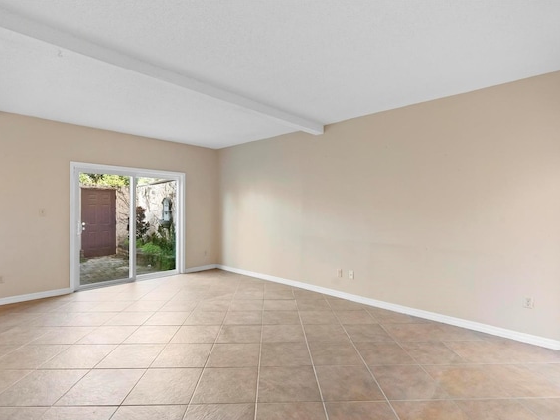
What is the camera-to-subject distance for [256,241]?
5.57 m

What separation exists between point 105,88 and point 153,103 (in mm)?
559

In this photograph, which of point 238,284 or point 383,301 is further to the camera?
point 238,284

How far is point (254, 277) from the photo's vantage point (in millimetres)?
5524

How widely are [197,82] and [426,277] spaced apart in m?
3.57

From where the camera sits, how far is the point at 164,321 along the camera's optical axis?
11.0 feet

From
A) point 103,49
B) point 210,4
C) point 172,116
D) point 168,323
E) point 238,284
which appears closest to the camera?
point 210,4

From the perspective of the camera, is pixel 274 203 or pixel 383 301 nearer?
pixel 383 301

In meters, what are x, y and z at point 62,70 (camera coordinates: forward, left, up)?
(2.72, 2.12, 1.37)

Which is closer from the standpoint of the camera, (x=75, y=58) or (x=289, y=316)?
(x=75, y=58)

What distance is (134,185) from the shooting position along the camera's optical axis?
519 cm

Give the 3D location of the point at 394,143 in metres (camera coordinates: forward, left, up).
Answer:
(3.76, -1.57, 0.91)

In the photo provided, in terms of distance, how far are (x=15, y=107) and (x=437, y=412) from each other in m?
5.72

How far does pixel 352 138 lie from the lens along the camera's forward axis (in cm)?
419

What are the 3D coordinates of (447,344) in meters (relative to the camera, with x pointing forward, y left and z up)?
(2.79, -1.71, -1.37)

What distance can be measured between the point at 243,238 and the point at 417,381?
13.7 ft

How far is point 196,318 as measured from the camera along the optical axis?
346 centimetres

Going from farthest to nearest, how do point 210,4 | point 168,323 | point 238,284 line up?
point 238,284 > point 168,323 > point 210,4

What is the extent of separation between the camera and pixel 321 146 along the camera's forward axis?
4568 millimetres

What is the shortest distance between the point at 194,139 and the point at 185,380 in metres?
4.40

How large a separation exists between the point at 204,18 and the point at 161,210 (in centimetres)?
450

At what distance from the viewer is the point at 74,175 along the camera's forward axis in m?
4.55

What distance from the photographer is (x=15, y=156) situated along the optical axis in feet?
13.2
